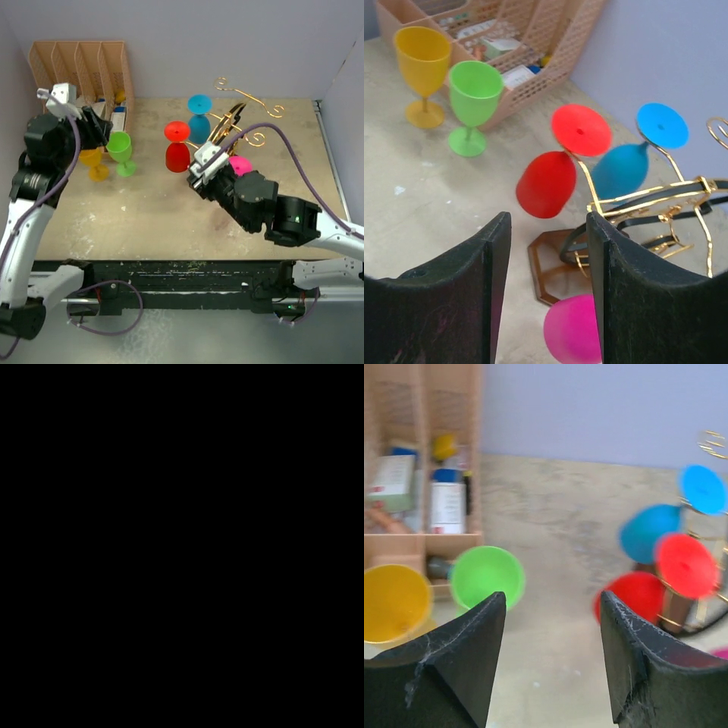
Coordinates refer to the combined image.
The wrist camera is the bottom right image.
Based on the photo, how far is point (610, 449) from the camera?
704 millimetres

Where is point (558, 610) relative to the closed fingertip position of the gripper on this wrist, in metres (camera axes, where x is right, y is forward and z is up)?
(0.019, 0.376, -0.089)

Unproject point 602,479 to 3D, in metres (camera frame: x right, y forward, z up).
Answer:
(0.137, 0.707, 0.160)

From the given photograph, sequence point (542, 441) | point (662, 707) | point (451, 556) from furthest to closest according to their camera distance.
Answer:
point (542, 441) > point (451, 556) > point (662, 707)

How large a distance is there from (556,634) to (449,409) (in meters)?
0.44

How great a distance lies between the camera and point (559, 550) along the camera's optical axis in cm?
58.3

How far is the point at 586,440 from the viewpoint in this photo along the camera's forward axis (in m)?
0.67

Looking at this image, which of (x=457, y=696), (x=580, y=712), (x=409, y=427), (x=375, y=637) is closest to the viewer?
(x=457, y=696)

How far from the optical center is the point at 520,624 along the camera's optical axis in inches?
19.51

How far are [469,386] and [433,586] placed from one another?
0.34m

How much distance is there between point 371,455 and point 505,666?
393 millimetres

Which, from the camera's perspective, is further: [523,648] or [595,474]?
[595,474]

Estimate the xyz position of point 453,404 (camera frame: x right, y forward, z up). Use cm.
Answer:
(-16.3, 53.7, 25.2)

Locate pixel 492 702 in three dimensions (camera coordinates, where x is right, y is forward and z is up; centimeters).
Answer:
(-7.8, 43.2, -22.8)

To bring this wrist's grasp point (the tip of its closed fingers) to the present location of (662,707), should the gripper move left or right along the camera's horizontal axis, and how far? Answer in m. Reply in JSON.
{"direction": "right", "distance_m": 0.020}

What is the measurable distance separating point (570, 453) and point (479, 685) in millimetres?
652

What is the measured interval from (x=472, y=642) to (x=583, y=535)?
0.53 metres

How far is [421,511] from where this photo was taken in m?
0.47

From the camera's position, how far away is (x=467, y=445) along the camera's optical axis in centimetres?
61.7

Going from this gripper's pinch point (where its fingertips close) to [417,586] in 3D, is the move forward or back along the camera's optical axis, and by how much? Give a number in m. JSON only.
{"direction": "forward", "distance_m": 0.198}

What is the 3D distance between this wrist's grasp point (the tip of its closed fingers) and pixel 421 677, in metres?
0.09

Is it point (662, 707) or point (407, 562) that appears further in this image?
point (407, 562)

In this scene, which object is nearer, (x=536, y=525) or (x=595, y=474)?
(x=536, y=525)

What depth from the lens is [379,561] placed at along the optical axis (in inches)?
18.23

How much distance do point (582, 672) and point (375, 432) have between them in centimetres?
53.0

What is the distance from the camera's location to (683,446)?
73.1 cm

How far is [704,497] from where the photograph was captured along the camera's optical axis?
35.4cm
